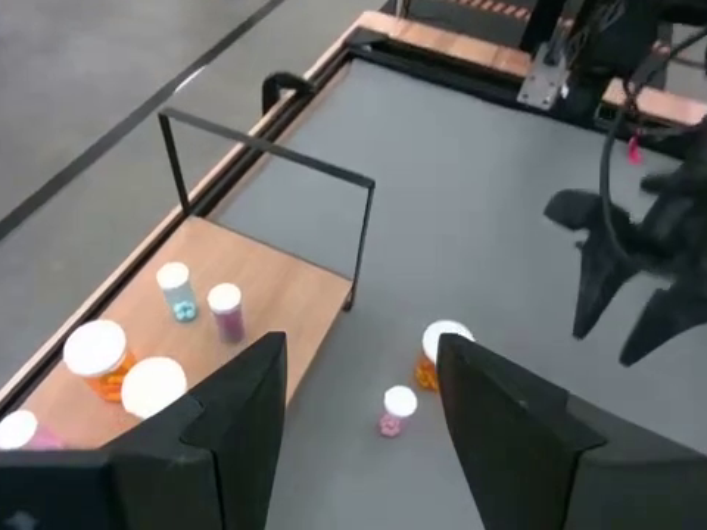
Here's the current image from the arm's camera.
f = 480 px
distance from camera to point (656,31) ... 596 mm
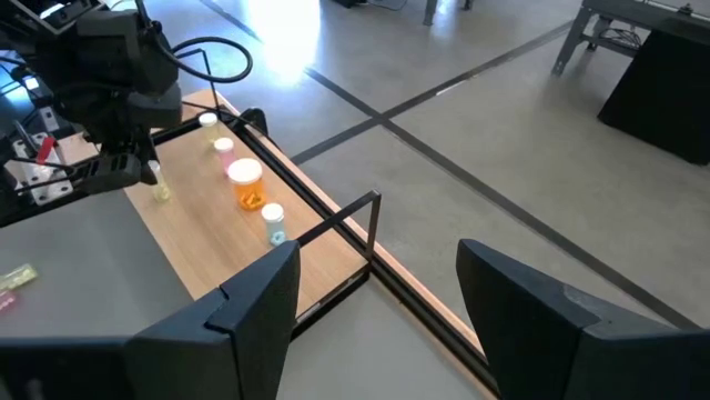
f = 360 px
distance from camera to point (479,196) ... 1767 mm
